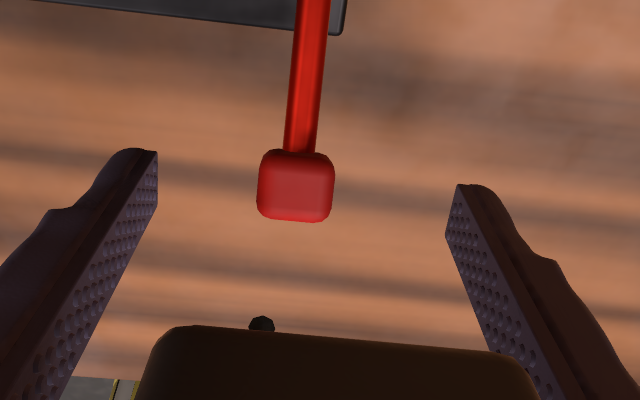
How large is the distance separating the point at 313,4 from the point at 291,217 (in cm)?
4.9

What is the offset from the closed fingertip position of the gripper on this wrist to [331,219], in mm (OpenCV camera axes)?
(8, 9, 71)

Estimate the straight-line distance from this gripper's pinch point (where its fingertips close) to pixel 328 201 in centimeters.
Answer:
2.7

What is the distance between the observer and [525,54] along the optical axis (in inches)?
7.66

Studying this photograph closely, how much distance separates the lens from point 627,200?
23.3 centimetres

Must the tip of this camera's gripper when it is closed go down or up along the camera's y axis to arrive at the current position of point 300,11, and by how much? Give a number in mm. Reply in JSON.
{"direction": "up", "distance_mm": 42}

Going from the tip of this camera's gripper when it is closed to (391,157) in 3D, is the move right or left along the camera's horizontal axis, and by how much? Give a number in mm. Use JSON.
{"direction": "right", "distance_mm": 30}

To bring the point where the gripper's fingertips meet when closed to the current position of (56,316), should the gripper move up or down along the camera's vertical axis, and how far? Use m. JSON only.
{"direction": "down", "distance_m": 0.020}

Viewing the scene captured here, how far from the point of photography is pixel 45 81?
0.20m

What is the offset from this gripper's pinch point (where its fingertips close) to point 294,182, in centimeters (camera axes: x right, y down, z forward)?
(-0.2, -0.2, -2.9)

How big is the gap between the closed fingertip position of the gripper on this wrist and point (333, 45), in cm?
5.4

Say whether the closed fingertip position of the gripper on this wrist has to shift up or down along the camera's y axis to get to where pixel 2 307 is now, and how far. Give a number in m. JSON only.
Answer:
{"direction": "down", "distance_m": 0.019}

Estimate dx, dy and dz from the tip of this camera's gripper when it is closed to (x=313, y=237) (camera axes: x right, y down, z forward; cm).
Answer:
(0.1, 1.7, 7.7)

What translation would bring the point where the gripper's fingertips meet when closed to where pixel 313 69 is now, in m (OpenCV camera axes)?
(0.002, -0.029, -0.026)

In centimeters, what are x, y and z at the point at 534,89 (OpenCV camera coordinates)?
(7.1, -3.7, 20.3)

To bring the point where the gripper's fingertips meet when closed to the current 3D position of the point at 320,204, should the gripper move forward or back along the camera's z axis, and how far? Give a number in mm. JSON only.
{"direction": "back", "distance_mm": 27}

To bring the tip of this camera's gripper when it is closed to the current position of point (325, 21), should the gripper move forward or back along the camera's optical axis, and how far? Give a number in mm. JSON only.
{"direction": "back", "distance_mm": 28}

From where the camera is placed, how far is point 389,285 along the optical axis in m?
0.26
